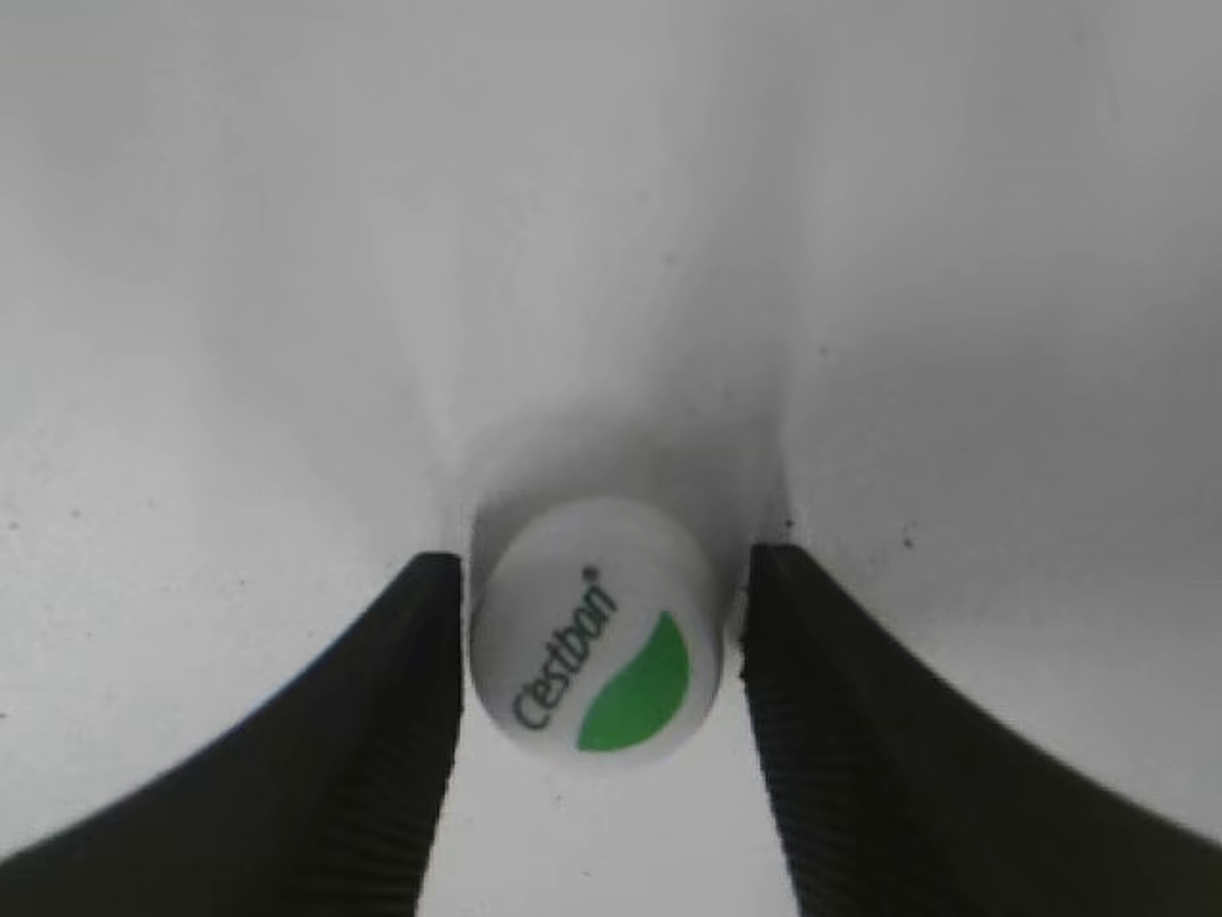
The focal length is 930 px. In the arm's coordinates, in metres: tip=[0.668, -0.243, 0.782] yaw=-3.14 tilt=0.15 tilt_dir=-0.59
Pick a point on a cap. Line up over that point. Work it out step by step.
Cap: pixel (594, 656)
Where the gripper would land: (607, 619)
Error right in the image ≈ 0.000 m
Error up in the image ≈ 0.004 m
Image right, in the arm's axes = (cos(yaw), sin(yaw)) = (cos(-3.14), sin(-3.14)) = (-1.000, -0.002)
Image up, in the arm's axes = (-sin(yaw), cos(yaw)) = (0.002, -1.000)
Move = error right * image right + error up * image up = 0.000 * (-1.000, -0.002) + 0.004 * (0.002, -1.000) = (0.000, -0.004) m
Target = tip + move = (0.668, -0.243) + (0.000, -0.004) = (0.668, -0.247) m
Length of the move = sqrt(0.000^2 + (-0.004)^2) = 0.004 m
Lined up before the move (within 0.02 m)? 0.004 < 0.02, so yes
